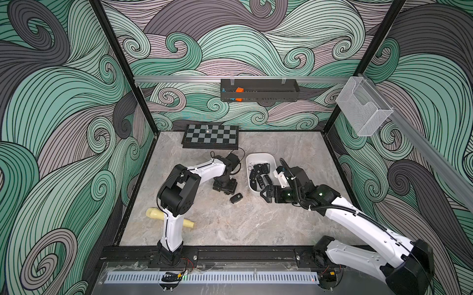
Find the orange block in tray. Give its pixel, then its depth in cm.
(238, 89), 88.6 cm
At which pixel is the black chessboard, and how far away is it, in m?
(195, 136), 1.159 m
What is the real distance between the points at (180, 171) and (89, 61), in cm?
60.0
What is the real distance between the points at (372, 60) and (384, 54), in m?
0.064
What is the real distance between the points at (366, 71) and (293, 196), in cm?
77.0
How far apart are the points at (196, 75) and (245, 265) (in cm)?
94.0
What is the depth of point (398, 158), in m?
0.732
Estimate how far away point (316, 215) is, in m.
0.869
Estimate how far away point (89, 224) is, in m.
0.699
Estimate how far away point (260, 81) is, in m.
0.957
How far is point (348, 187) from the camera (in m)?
1.015
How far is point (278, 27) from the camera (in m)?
0.803
